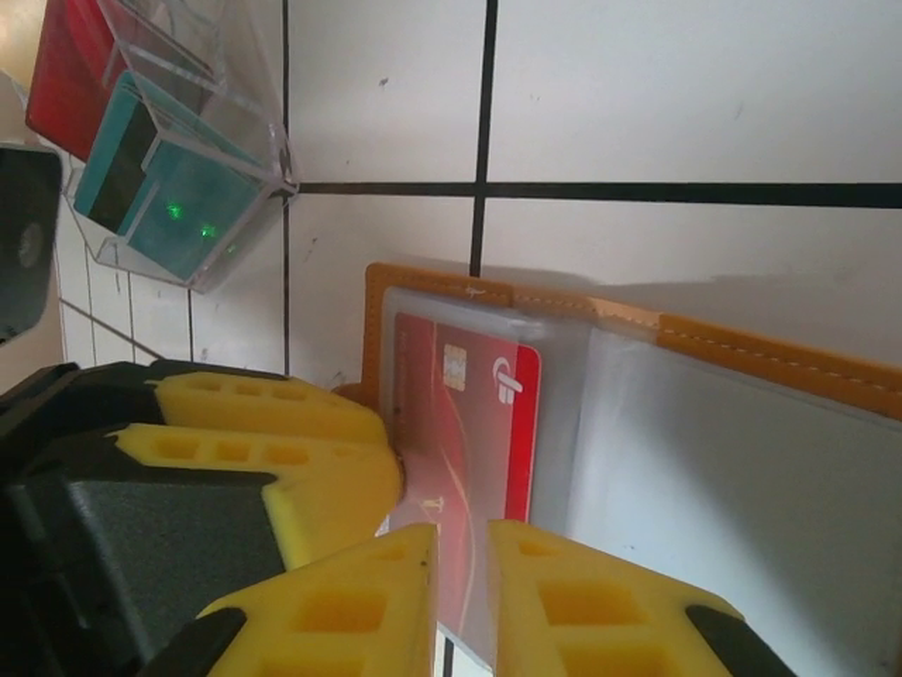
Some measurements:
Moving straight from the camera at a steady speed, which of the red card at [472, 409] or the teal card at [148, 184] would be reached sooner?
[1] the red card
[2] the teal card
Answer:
1
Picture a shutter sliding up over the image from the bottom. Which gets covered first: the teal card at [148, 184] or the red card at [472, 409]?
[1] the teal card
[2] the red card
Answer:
2
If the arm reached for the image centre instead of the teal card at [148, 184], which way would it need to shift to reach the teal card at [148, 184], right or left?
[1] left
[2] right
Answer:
1
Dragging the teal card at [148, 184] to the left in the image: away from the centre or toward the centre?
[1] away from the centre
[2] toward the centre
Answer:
1
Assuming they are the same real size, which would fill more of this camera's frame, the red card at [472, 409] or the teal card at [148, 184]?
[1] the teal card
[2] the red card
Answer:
2
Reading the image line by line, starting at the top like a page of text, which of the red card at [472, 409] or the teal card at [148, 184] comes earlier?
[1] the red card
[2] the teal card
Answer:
2
